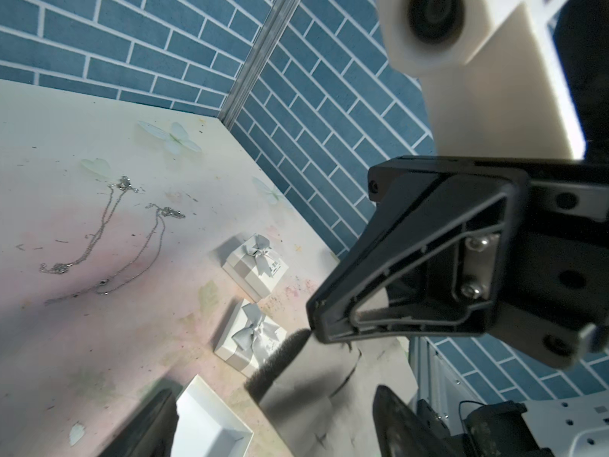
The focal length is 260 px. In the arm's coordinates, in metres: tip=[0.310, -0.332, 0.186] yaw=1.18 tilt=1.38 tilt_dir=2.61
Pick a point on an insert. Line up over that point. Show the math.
Insert: pixel (311, 380)
Where the gripper would land: (274, 390)
Error right in the image ≈ 0.012 m
Error up in the image ≈ 0.003 m
Image right, in the arm's axes = (cos(yaw), sin(yaw)) = (cos(1.18), sin(1.18)) = (0.381, 0.925)
Image up, in the arm's axes = (-sin(yaw), cos(yaw)) = (-0.925, 0.381)
Move = error right × image right + error up × image up = 0.012 × (0.381, 0.925) + 0.003 × (-0.925, 0.381) = (0.002, 0.012) m
Goal = tip + move = (0.310, -0.332) + (0.002, 0.012) = (0.312, -0.320) m
Length of the move = √(0.002² + 0.012²) = 0.012 m
Lined up before the move (within 0.02 m)? 0.012 < 0.02, so yes
